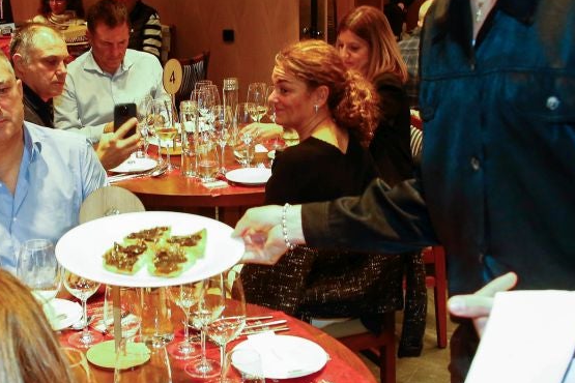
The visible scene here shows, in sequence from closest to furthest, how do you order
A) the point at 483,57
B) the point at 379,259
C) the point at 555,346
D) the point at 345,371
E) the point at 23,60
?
the point at 555,346 < the point at 483,57 < the point at 345,371 < the point at 379,259 < the point at 23,60

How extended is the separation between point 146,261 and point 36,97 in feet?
8.54

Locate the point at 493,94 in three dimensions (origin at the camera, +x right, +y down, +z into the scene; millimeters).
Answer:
(288, -138, 1341)

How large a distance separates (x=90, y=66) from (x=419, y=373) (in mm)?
2439

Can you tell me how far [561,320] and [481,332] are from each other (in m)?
0.10

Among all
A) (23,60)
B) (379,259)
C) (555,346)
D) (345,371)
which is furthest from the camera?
(23,60)

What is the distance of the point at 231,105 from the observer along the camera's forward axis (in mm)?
4260

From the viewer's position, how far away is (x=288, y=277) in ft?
9.80

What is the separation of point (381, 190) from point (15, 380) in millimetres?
858

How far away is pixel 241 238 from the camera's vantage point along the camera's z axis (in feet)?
6.03

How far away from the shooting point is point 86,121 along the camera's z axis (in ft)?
16.2

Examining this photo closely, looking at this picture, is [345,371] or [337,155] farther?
[337,155]

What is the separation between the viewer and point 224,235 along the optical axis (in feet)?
6.71

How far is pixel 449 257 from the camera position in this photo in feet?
4.96

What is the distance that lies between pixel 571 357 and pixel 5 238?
1913 millimetres

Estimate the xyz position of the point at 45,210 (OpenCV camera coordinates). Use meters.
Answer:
(-0.77, 0.06, 2.79)

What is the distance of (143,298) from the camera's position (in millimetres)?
2044

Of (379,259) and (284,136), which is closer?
(379,259)

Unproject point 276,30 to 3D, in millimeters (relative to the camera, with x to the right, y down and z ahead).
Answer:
(-107, -1353, 7601)

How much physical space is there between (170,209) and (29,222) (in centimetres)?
117

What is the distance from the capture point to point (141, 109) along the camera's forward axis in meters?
4.41

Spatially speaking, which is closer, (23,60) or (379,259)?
(379,259)

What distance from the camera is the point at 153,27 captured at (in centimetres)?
700
